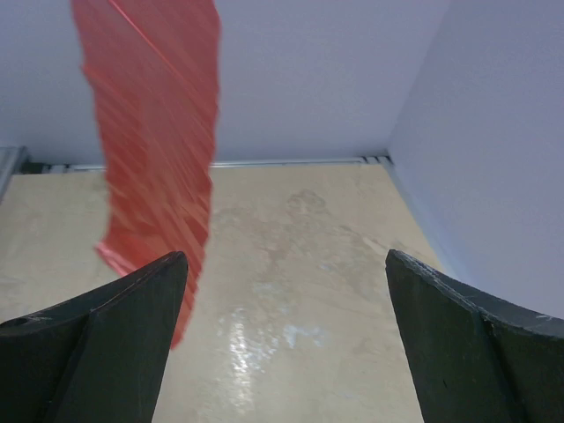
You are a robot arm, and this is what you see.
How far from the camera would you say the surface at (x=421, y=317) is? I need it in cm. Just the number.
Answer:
11
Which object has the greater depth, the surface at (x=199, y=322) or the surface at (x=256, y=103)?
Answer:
surface at (x=256, y=103)
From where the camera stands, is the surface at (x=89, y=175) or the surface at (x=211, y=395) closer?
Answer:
surface at (x=211, y=395)
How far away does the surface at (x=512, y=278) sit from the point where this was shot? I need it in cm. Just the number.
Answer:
50
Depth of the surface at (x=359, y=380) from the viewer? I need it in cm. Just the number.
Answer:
44
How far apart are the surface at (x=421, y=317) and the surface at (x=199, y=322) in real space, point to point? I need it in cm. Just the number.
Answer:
40
